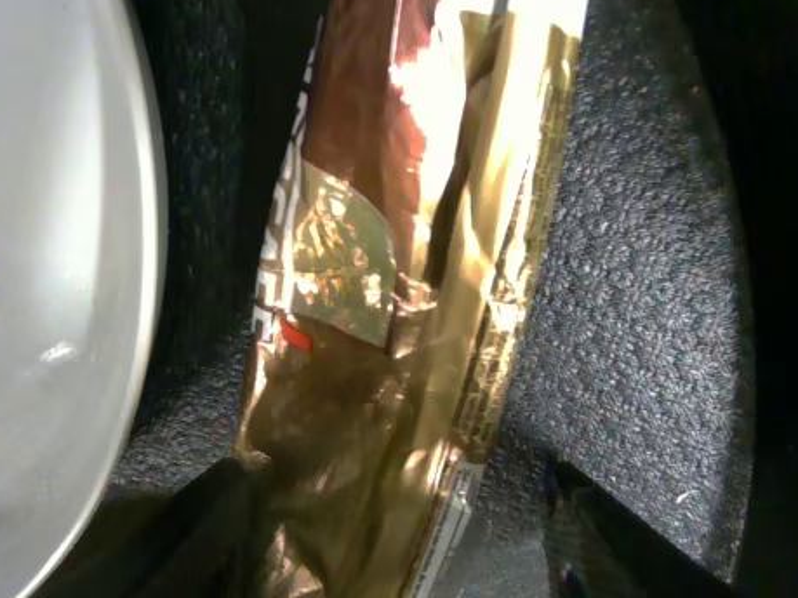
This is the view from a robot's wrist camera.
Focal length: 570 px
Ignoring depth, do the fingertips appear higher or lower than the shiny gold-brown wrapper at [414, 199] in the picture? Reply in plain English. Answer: In the picture, the fingertips appear lower than the shiny gold-brown wrapper at [414, 199].
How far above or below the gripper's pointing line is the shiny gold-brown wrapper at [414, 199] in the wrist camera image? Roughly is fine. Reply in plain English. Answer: 5 cm up in the wrist view.
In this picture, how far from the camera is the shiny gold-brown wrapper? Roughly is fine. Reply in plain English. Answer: I'd estimate 7 cm.
